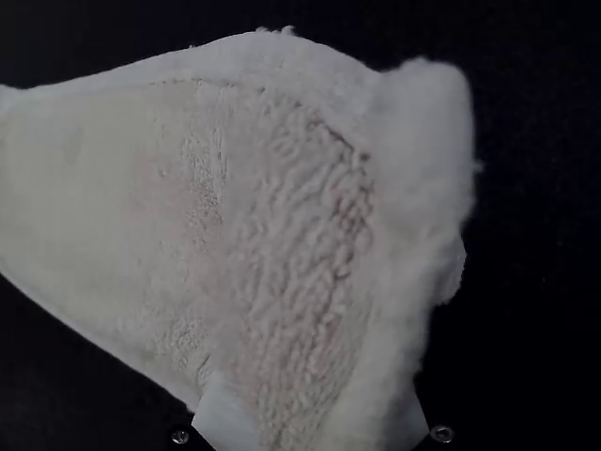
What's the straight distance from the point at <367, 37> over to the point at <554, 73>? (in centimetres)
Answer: about 6.6 cm
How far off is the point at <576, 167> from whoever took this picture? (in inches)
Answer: about 5.1 in
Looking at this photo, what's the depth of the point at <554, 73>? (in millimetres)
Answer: about 136 mm
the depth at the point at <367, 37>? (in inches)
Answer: about 6.5 in
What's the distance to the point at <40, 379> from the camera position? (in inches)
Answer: about 8.8 in
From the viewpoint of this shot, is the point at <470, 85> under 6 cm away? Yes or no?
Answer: no
